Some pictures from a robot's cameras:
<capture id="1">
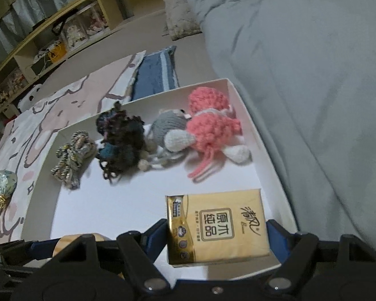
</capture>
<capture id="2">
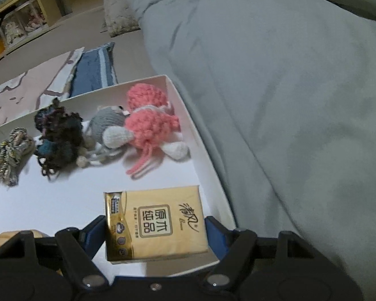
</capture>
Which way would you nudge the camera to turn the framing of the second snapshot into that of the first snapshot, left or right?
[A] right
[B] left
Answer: [B] left
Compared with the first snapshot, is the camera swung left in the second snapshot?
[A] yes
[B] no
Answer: [B] no
